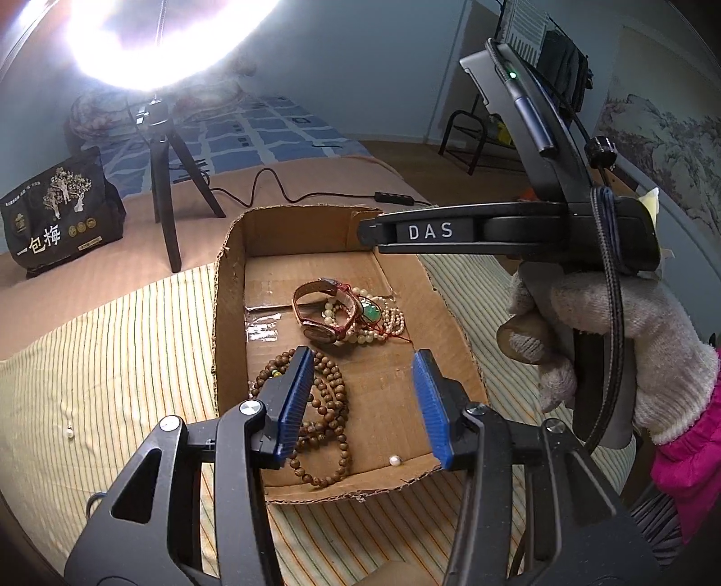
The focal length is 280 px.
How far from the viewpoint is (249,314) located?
9.78 inches

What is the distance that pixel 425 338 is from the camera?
0.246m

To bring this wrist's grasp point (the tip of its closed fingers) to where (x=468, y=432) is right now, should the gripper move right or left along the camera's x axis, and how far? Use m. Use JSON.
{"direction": "right", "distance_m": 0.033}

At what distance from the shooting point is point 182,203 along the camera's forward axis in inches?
14.68

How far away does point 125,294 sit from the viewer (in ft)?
0.778

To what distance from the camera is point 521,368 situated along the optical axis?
0.860ft

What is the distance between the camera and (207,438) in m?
0.065

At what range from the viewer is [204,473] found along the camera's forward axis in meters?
0.147

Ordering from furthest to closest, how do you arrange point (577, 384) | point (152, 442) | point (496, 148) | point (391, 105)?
point (496, 148)
point (391, 105)
point (577, 384)
point (152, 442)

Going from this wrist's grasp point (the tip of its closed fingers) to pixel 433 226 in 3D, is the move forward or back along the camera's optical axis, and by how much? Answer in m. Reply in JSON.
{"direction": "back", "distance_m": 0.019}

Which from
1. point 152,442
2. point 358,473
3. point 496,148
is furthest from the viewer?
point 496,148

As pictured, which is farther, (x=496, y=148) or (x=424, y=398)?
(x=496, y=148)

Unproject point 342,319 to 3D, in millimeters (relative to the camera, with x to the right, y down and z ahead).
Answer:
(-18, 34, 266)

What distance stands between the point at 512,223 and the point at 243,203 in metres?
0.392

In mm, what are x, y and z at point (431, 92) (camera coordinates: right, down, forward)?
(506, -1386, 1609)

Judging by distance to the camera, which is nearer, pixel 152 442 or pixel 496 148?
pixel 152 442

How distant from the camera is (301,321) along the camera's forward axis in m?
0.229

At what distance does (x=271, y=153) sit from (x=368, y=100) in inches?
51.68

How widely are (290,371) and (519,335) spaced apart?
103mm

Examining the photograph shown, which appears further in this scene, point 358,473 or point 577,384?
point 358,473

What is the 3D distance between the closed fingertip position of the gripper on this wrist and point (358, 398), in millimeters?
100

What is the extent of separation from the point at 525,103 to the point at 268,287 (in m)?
0.262

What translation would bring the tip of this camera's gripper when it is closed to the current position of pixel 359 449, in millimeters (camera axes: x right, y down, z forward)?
(-1, 89, 52)

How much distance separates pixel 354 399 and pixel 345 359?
0.038m

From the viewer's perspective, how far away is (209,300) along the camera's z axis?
0.257 meters

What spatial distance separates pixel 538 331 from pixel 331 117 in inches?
69.66

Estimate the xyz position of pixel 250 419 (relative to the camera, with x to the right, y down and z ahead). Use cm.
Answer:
(-3.3, 4.0, 7.0)
